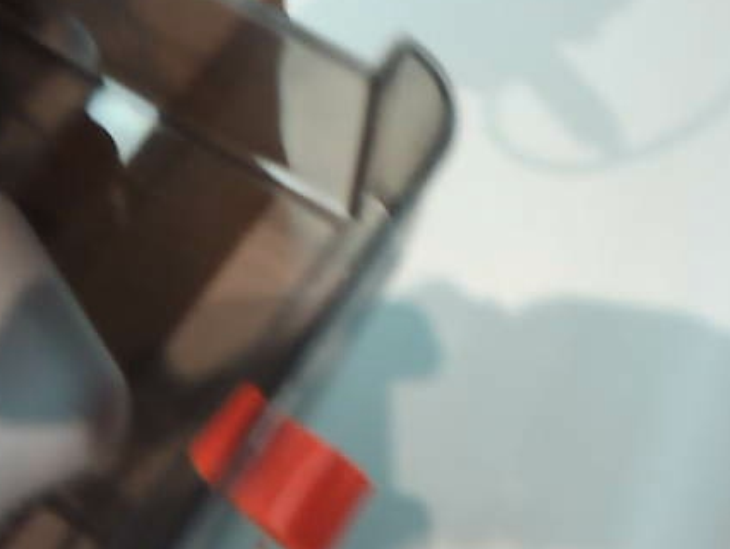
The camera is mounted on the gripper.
Q: From where the camera stands, is point [307, 2] or point [384, 508] closer?
A: For point [307, 2] versus point [384, 508], closer to the camera is point [384, 508].
Q: does point [316, 426] exceed 5 inches in distance from the camera
(Y/N)
A: Y
Q: Where along the depth axis is point [648, 422], counting from the camera (inches)?
A: From the viewpoint of this photo, point [648, 422] is 9.9 inches away.
Q: Depth to point [521, 350], please. In inches, please.
A: In camera coordinates, point [521, 350] has a depth of 10.2 inches.
Q: depth from camera for point [609, 409]
In inches, please.
A: In camera coordinates, point [609, 409] has a depth of 9.9 inches.
Q: How far would I have to move to get from point [679, 307] to point [307, 2] in a straight line (inches)?
A: In the real scene, point [679, 307] and point [307, 2] are separated by 7.2 inches, point to point.
Q: Let me check the distance from point [609, 409] to point [648, 422]. In inches, please.
A: As the crow flies, point [609, 409] to point [648, 422] is 0.5 inches.
Q: Please report the distance between the lens and point [679, 307]. In inches, please.
A: Measured from the camera, point [679, 307] is 10.7 inches away.
